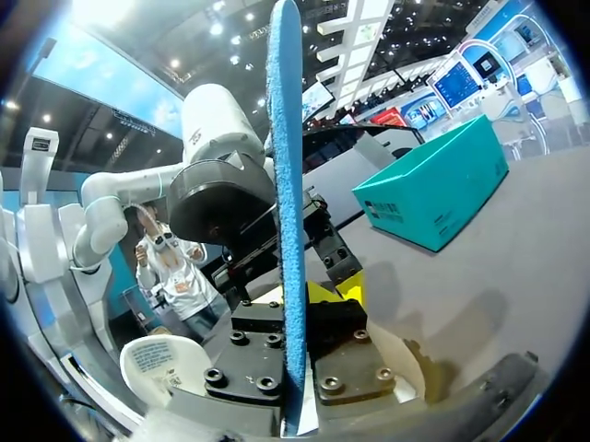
pixel [324, 163] camera depth = 255 centimeters
camera depth of pixel [205, 292] = 119 centimeters
farther from viewpoint pixel [422, 80] vs pixel [141, 123] = pixel [422, 80]
pixel [417, 238] camera distance = 31 centimeters
depth of pixel [329, 110] = 648 centimeters
pixel [371, 125] z distance from camera = 244 centimeters
